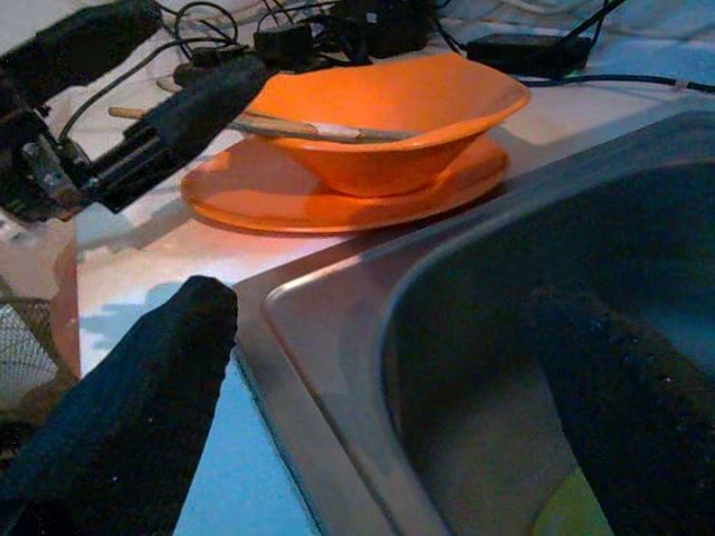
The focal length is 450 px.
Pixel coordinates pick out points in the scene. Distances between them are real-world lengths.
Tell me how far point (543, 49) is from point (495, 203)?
30.2 centimetres

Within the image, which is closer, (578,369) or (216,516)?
(578,369)

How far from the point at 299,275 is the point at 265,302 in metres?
0.03

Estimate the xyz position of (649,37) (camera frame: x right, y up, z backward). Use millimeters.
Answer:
(290, 227, -440)

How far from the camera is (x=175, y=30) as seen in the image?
0.70 m

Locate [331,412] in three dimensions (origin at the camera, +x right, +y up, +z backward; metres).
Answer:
(-0.010, -0.058, -0.177)

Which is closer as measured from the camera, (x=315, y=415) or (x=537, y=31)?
(x=315, y=415)

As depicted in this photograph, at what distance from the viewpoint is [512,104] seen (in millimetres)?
258

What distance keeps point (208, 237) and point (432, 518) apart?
0.22 metres

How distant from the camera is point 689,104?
0.39 meters

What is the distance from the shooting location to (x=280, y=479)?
0.16m

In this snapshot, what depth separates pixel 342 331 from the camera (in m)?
0.21

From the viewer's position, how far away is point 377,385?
0.19 meters

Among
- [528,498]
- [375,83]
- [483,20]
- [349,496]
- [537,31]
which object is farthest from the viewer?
[483,20]

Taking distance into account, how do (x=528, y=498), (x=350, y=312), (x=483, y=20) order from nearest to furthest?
1. (x=350, y=312)
2. (x=528, y=498)
3. (x=483, y=20)

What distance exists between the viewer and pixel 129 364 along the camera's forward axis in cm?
6.8

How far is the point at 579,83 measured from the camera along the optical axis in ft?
1.54

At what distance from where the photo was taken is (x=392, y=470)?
0.511 feet

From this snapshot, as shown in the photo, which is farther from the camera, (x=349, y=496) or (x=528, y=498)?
(x=528, y=498)

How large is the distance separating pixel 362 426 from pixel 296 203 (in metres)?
0.18

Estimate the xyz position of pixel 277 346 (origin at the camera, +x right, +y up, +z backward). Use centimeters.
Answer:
(-3.7, -3.8, -20.9)

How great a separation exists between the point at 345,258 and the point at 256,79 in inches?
4.13

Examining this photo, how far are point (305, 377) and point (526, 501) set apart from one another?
0.21 metres
